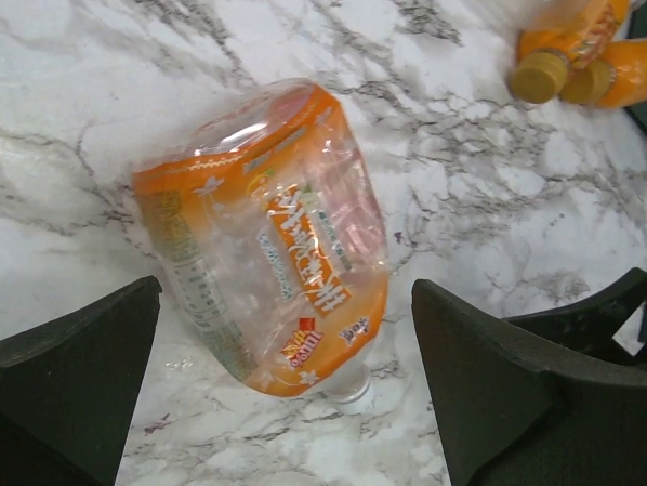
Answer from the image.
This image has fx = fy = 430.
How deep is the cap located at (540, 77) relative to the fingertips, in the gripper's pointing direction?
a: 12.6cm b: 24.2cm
b

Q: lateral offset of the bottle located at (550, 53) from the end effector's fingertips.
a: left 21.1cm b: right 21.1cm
b

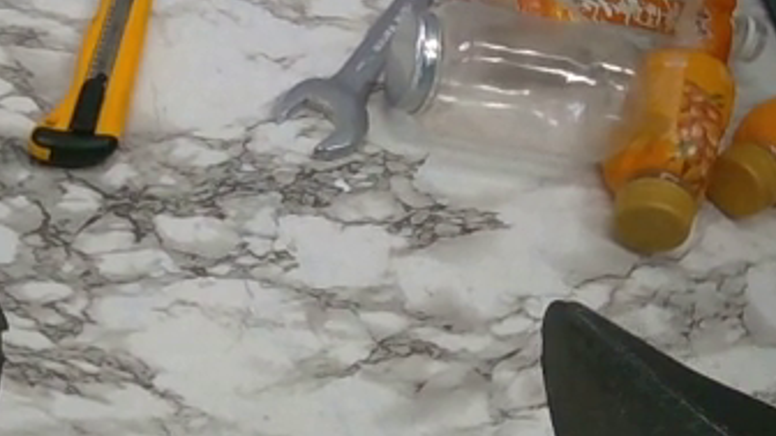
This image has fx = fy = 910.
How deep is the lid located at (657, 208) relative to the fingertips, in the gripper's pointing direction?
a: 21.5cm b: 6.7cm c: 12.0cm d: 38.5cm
a

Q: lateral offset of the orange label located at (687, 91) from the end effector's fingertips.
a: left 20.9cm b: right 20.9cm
b

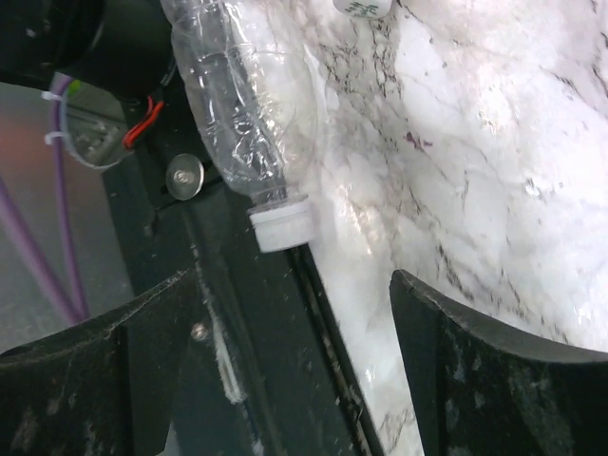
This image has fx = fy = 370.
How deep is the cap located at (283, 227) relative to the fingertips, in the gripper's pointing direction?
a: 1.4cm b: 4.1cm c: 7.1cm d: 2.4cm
b

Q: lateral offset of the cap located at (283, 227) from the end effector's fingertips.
left 0.6cm

